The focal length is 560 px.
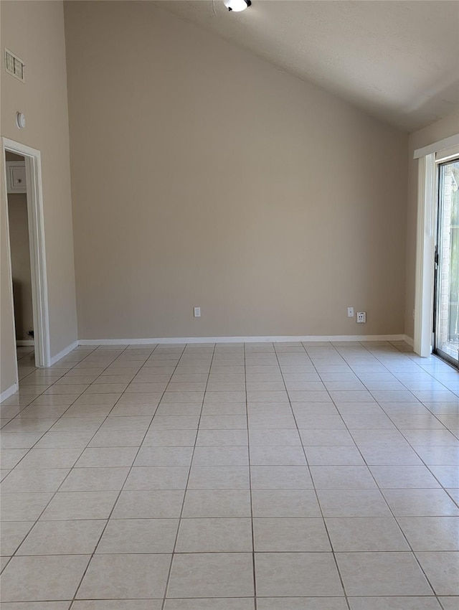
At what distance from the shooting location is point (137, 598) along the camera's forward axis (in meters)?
1.96

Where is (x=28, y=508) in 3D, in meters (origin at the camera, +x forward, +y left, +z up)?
(2.61, 0.93, -0.94)

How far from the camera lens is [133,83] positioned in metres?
5.77

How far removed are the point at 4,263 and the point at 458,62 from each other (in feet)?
11.1

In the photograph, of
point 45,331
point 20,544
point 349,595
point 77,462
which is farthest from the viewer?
point 45,331

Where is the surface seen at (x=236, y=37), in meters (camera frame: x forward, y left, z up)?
(5.44, -0.07, 2.57)

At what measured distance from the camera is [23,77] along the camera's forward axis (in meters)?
4.59

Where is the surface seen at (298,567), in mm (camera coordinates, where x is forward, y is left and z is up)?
(2113, -259, -981)

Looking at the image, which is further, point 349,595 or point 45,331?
point 45,331

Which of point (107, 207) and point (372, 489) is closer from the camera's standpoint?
point (372, 489)

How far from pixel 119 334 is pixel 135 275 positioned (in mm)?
676

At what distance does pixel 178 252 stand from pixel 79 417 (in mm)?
2544

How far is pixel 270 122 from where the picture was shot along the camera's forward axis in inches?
229

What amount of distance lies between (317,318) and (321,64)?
252 cm

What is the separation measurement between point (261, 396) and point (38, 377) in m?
2.00

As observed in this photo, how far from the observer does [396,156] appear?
584 cm

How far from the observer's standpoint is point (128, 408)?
13.2 ft

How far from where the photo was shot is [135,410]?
3.97 meters

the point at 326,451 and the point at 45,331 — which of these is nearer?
the point at 326,451

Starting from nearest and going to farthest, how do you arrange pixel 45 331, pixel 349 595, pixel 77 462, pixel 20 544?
pixel 349 595, pixel 20 544, pixel 77 462, pixel 45 331

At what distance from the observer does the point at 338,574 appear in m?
2.07

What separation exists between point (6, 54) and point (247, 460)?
11.4 ft

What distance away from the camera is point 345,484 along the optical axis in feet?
9.14
